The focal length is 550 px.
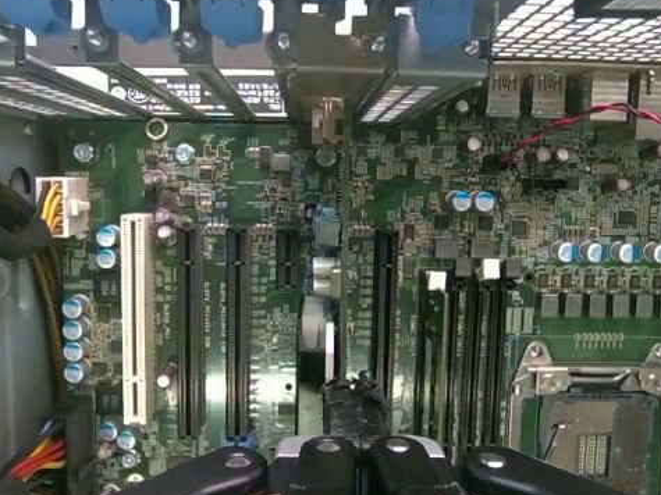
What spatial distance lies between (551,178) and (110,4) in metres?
0.187

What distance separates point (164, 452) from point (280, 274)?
0.094m

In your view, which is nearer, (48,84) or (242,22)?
(242,22)

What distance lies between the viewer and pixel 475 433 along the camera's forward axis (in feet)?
0.792

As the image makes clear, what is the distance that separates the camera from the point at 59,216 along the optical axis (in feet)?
0.655

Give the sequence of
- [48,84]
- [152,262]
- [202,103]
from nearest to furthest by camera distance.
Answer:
[48,84]
[202,103]
[152,262]

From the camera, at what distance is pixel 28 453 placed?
198mm

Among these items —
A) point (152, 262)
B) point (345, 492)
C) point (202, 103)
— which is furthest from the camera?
point (152, 262)

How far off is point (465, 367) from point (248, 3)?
18.1cm

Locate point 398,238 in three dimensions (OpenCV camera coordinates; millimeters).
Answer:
(28, -4, 226)

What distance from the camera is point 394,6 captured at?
0.378 feet

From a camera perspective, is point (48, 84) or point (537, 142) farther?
point (537, 142)

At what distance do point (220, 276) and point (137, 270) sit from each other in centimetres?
3.4

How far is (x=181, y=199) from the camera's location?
0.226m

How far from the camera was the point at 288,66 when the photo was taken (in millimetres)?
118

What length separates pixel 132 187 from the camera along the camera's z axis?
0.224 metres

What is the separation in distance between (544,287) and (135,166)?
0.180 m

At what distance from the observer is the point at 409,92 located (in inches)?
5.63

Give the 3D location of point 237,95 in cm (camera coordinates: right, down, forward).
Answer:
(-2.8, -4.6, 16.3)

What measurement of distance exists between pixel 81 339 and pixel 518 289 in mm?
186

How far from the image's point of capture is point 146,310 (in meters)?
0.221

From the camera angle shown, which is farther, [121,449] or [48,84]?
[121,449]

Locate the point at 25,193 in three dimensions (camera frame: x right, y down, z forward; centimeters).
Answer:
(-12.0, -2.1, 21.2)
